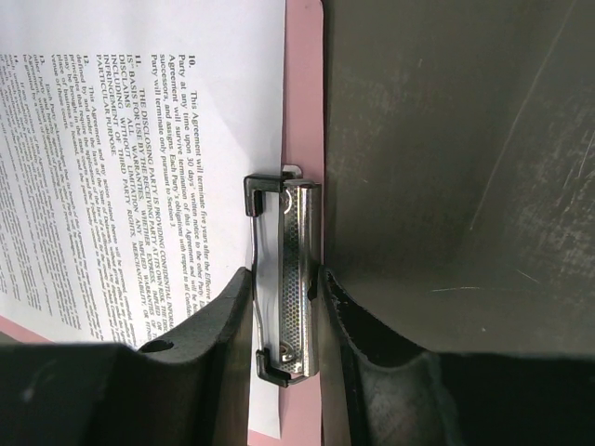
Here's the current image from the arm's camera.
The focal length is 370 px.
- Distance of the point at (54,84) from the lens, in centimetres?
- I'd estimate 17.6 centimetres.
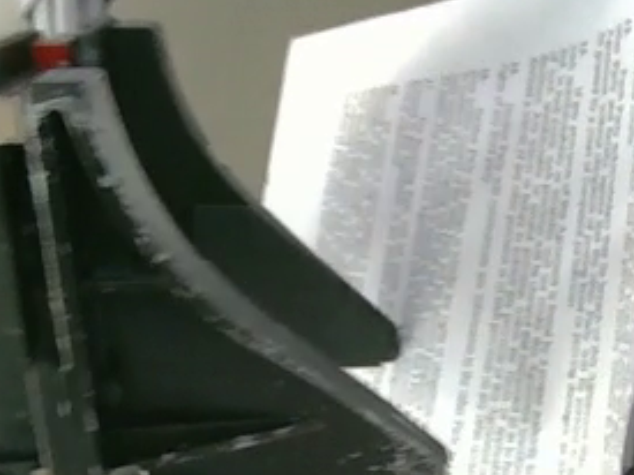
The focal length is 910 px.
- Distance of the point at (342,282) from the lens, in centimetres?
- I'd estimate 27.7 centimetres.
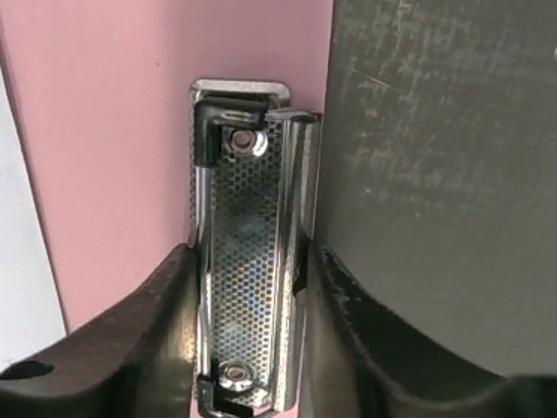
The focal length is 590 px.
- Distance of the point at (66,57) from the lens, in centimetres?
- I'd estimate 12.8 centimetres.
